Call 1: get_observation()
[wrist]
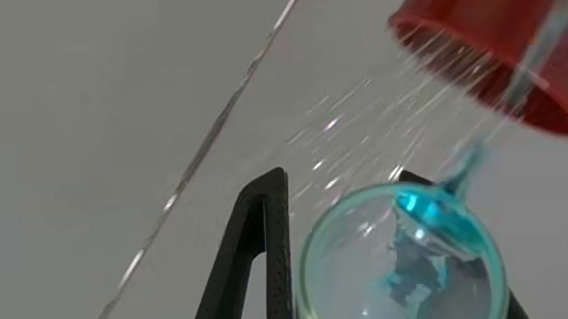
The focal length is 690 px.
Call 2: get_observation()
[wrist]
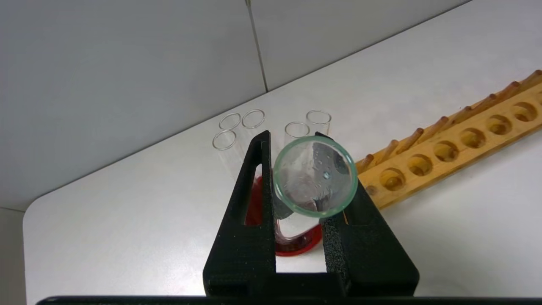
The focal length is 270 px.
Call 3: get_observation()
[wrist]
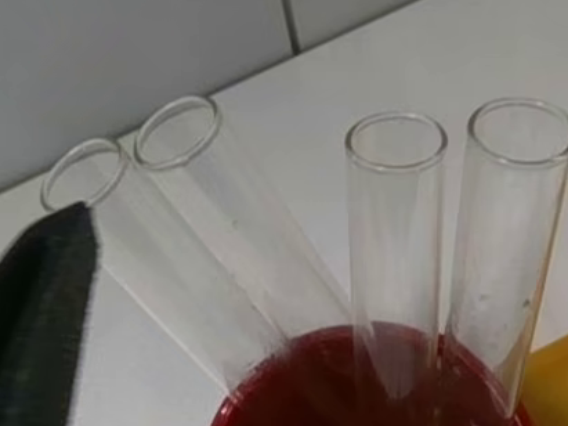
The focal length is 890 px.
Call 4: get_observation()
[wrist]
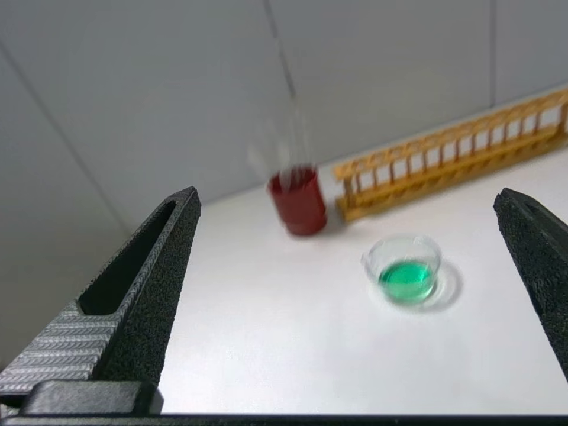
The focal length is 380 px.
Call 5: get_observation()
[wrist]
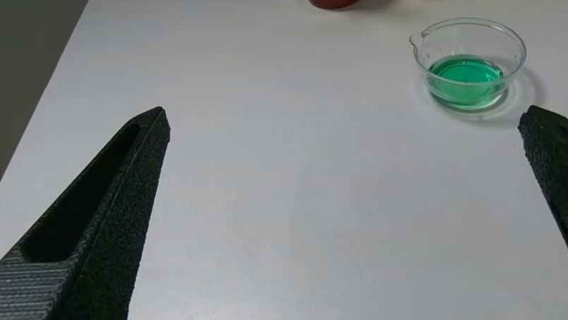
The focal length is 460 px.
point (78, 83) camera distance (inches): 19.3
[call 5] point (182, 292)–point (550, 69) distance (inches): 13.7
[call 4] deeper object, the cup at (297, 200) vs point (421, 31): point (421, 31)
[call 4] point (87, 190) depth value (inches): 29.5
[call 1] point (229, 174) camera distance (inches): 17.0
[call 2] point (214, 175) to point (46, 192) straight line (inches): 9.8
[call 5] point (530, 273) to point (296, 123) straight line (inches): 8.3
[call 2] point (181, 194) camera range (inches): 14.4
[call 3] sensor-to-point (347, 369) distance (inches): 8.9
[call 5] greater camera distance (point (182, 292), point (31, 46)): point (31, 46)
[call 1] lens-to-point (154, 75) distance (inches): 16.4
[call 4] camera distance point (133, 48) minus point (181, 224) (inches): 20.4
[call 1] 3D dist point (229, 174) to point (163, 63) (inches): 3.1
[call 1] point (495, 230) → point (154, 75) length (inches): 9.8
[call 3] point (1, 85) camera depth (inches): 12.6
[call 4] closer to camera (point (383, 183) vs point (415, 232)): point (415, 232)
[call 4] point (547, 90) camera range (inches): 29.2
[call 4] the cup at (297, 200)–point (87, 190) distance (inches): 17.1
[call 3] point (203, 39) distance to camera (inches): 13.5
